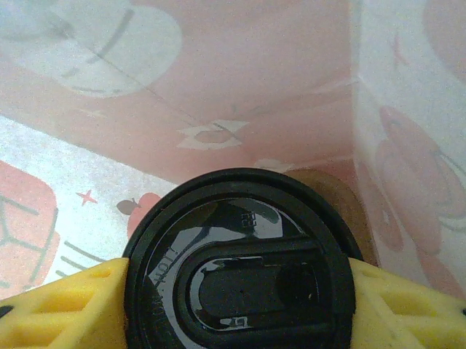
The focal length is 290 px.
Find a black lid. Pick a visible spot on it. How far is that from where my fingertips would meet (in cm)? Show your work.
Where the fingertips would meet: at (235, 276), depth ≈ 9.4 cm
Black lid: at (240, 265), depth ≈ 8.9 cm
Forward = object depth − fingertip depth = 8.9 − 9.4 = -0.5 cm
Right of the fingertips ≈ 0.1 cm
Down from the fingertips ≈ -0.5 cm
Distance = √(forward² + right² + down²) = √((-0.5)² + 0.1² + (-0.5)²) = 0.7 cm
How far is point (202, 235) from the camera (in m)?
0.10
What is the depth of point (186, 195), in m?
0.10
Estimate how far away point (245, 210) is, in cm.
9.7
